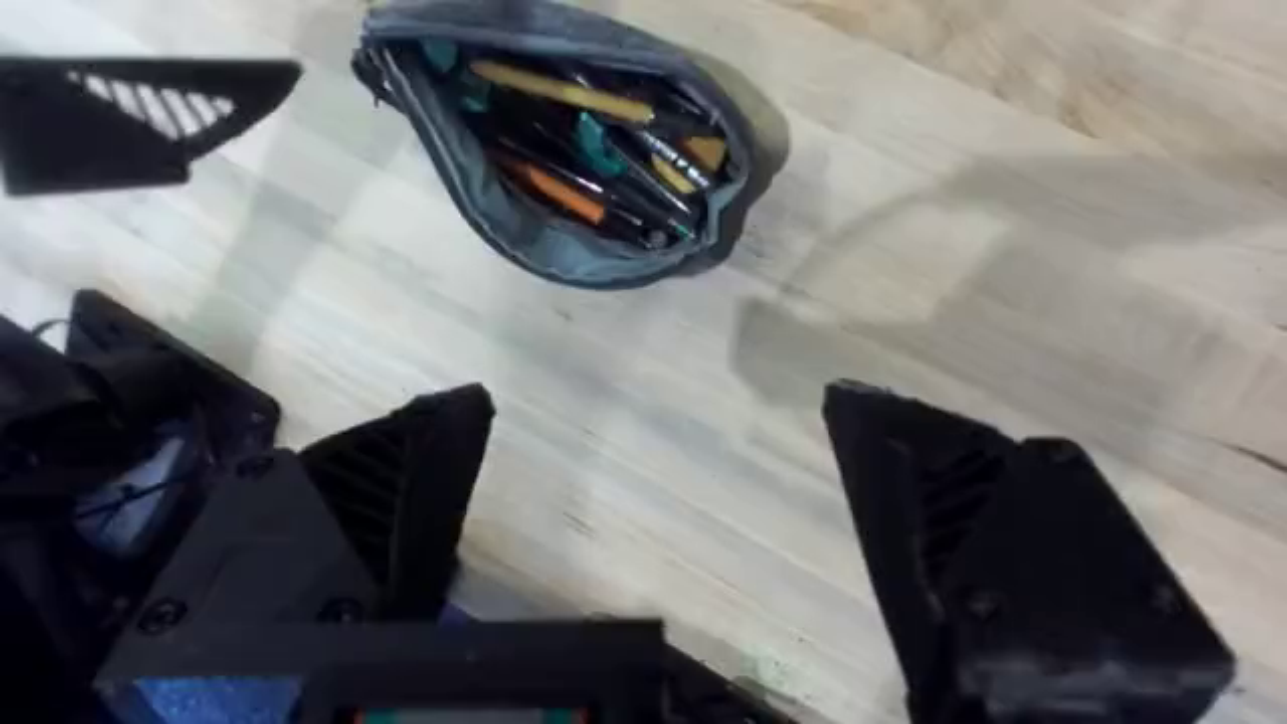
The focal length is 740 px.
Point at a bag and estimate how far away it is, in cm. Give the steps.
Location: (519, 202)
Endpoints: (357, 53), (742, 218)
Apparent span = sqrt((742 - 357)**2 + (218 - 53)**2) = 419 px
Actual span ~ 22.3 cm
Depth = focal length * actual span / apparent span = 740 * 22.3 / 419 = 39.4 cm
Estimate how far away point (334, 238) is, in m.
0.507
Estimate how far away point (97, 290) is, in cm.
58.6
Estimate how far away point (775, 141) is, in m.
0.404
